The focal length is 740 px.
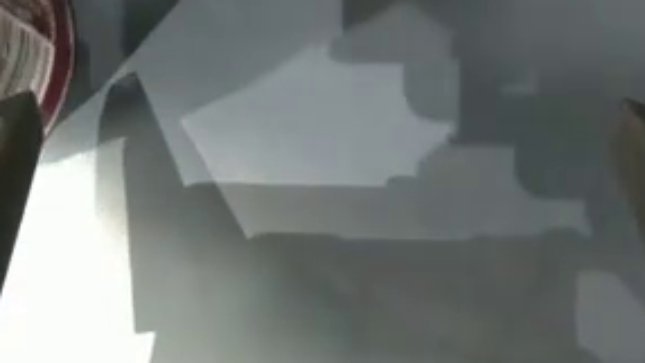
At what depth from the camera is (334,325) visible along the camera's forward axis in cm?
18.0

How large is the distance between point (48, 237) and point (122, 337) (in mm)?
31

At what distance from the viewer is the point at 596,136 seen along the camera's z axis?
18.7 centimetres

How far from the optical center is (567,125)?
18.7 centimetres

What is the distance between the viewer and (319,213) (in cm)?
18.2

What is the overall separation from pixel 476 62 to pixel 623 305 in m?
0.07

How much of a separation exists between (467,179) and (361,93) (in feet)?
0.11

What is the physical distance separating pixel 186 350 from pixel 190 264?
0.02 metres

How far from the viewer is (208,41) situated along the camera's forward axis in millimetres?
185

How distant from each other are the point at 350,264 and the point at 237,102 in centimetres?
4.9

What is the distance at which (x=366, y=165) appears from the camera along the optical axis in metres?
0.18

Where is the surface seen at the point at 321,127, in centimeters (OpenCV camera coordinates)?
(-0.1, -1.4, 18.4)

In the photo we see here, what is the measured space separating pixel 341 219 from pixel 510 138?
0.05 metres

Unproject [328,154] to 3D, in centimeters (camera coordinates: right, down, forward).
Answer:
(0.1, -0.7, 18.4)

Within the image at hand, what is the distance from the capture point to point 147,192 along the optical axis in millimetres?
181

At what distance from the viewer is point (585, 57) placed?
0.617 feet

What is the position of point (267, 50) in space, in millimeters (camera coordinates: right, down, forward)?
(-14, -33, 186)

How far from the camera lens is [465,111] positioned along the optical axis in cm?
18.6
